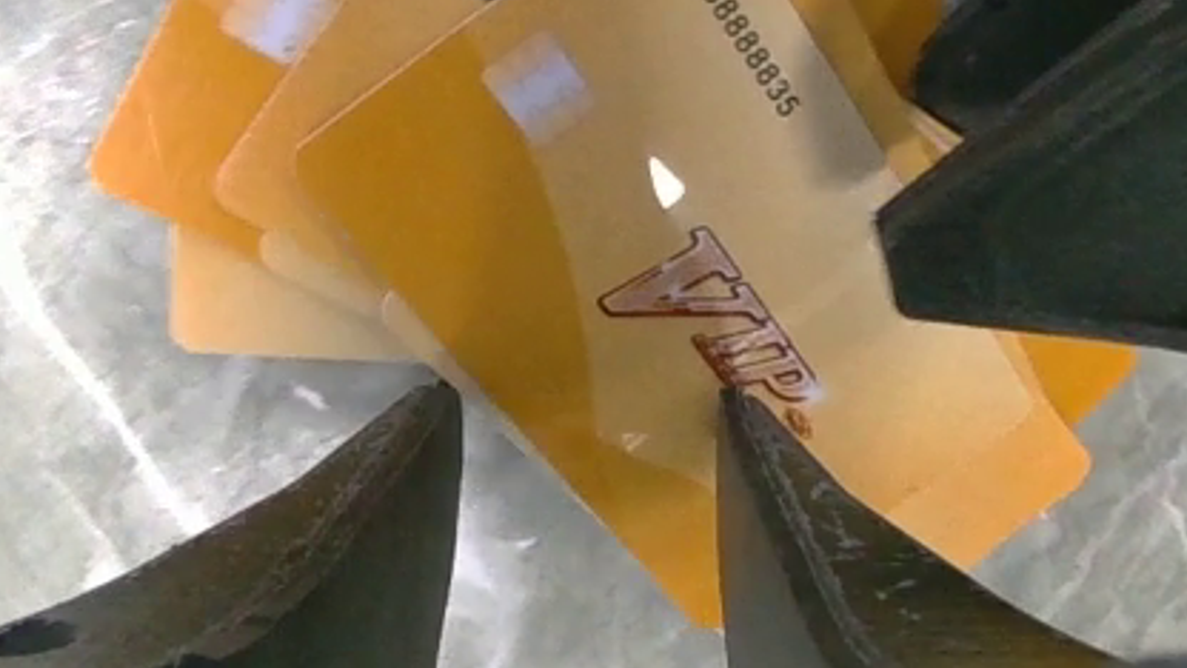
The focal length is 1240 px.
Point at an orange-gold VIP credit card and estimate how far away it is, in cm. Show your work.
Location: (626, 249)
Endpoints: (522, 435), (891, 165)
Span in the image = sqrt((891 - 522)**2 + (435 - 165)**2) = 457 px
Actual span ~ 5.4 cm
Depth = focal length * actual span / span in the image = 1240 * 5.4 / 457 = 14.7 cm
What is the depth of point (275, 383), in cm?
14.9
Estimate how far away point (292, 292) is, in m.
0.143
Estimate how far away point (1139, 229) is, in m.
0.110
